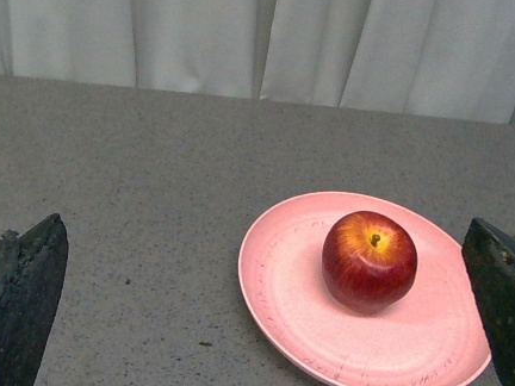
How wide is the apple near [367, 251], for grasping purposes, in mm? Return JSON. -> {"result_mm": 81}
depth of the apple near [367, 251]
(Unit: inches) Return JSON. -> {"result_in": 15.2}
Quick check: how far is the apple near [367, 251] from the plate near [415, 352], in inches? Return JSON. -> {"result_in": 3.7}
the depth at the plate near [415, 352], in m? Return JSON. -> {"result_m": 0.389}
